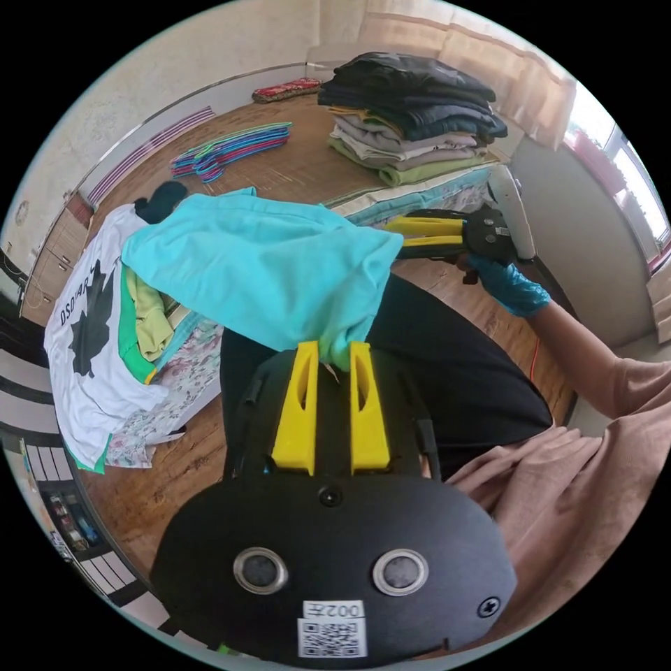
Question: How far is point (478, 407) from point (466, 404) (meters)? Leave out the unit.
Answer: 0.014

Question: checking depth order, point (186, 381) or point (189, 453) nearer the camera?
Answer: point (186, 381)

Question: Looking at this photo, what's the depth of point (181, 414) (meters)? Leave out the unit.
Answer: 0.526

